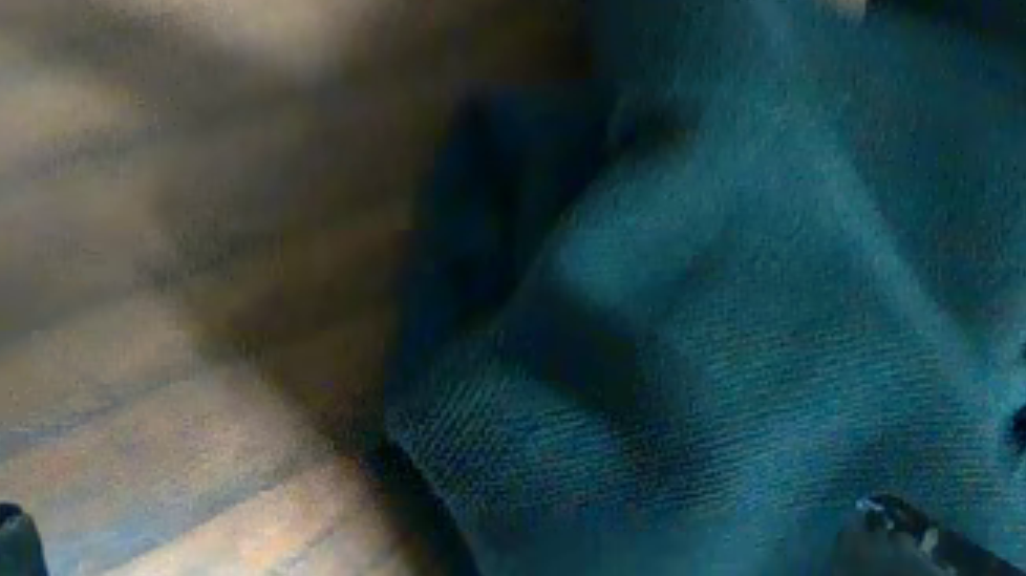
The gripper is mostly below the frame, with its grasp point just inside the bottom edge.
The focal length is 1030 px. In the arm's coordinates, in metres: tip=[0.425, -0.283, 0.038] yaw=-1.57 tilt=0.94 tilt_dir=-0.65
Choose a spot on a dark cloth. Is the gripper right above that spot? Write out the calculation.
Dark cloth: pixel (760, 237)
Going straight down, the gripper lands at: (208, 526)
Gap right in the image: about 0.052 m
Gap up in the image: about 0.037 m
Image right, in the arm's axes = (cos(yaw), sin(yaw)) = (cos(-1.57), sin(-1.57)) = (0.001, -1.000)
Image up, in the arm's axes = (-sin(yaw), cos(yaw)) = (1.000, 0.001)
Move = gap right * image right + gap up * image up = 0.052 * (0.001, -1.000) + 0.037 * (1.000, 0.001) = (0.037, -0.052) m
Target = tip + move = (0.425, -0.283) + (0.037, -0.052) = (0.462, -0.335) m
Length of the move = sqrt(0.037^2 + (-0.052)^2) = 0.064 m
Lined up (within 0.02 m)? 0.064 >= 0.02, so no
